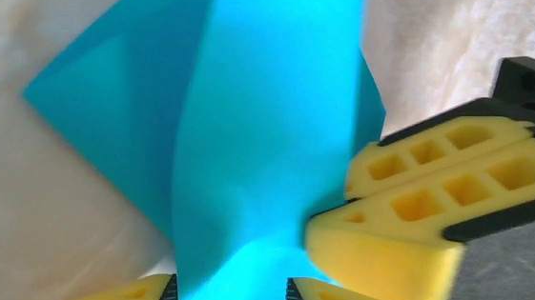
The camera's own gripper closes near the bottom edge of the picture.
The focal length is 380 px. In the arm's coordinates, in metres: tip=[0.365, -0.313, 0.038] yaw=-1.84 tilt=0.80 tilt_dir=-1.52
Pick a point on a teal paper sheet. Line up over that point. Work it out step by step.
Teal paper sheet: pixel (203, 145)
Where the gripper would land: (195, 271)
Error right in the image ≈ -0.001 m
Error up in the image ≈ 0.036 m
Image right, in the arm's axes = (cos(yaw), sin(yaw)) = (cos(-1.84), sin(-1.84)) = (-0.266, -0.964)
Image up, in the arm's axes = (-sin(yaw), cos(yaw)) = (0.964, -0.266)
Move = error right × image right + error up × image up = -0.001 × (-0.266, -0.964) + 0.036 × (0.964, -0.266) = (0.035, -0.009) m
Goal = tip + move = (0.365, -0.313) + (0.035, -0.009) = (0.400, -0.322) m
Distance to move = √(0.035² + (-0.009)²) = 0.036 m
Lined up already (within 0.02 m)? 0.036 ≥ 0.02, so no
